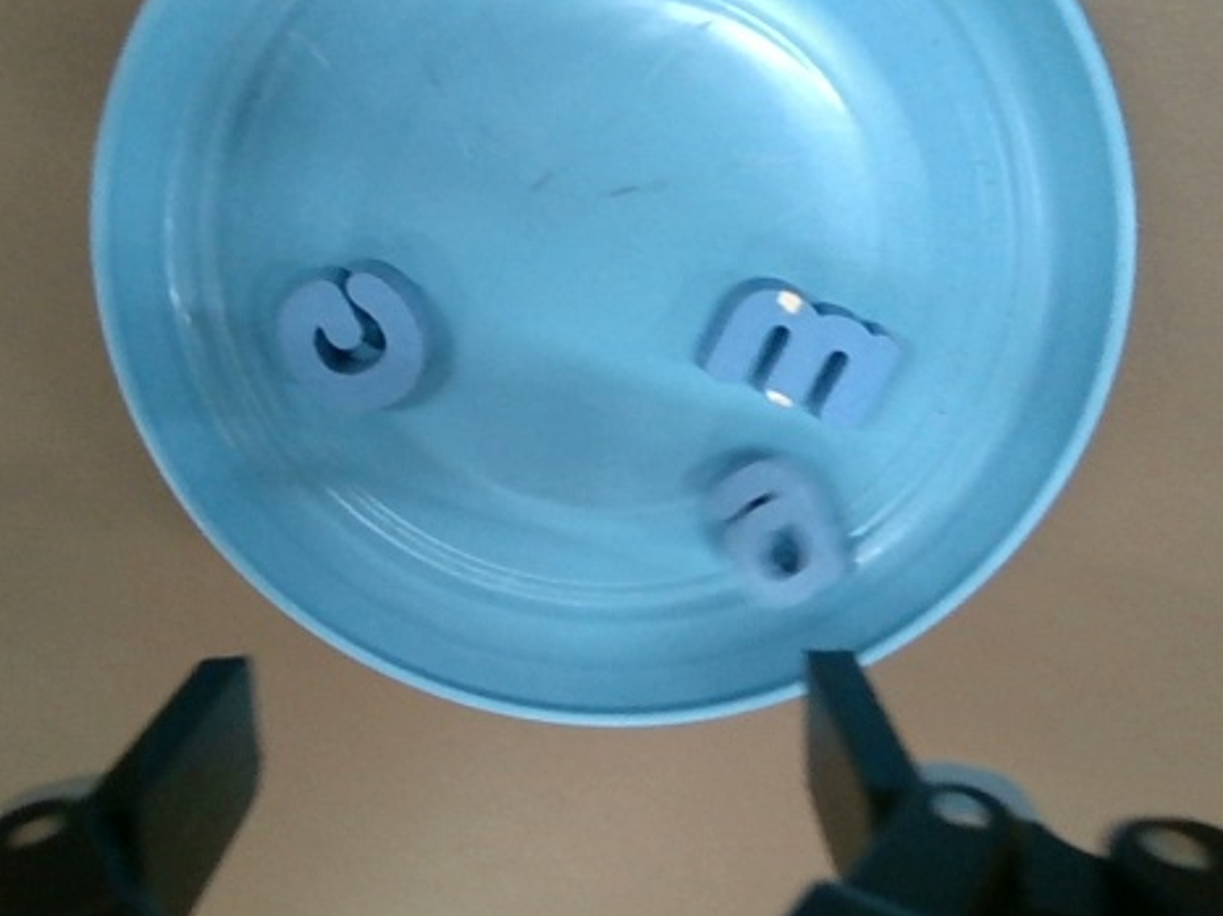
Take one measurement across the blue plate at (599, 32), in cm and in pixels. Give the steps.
Actual size ≈ 19.3 cm
Edge pixels: (93, 227), (1132, 227)
Size in pixels = 1132 - 93 = 1039 px
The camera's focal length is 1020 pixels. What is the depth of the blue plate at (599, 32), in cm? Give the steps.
Depth = focal length · actual size / size in pixels = 1020 · 19.3 / 1039 = 18.9 cm
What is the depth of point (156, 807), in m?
0.117
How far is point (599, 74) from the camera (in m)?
0.199
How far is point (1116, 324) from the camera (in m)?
0.187
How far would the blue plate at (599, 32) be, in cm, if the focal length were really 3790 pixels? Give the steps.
Depth = focal length · actual size / size in pixels = 3790 · 19.3 / 1039 = 70.4 cm
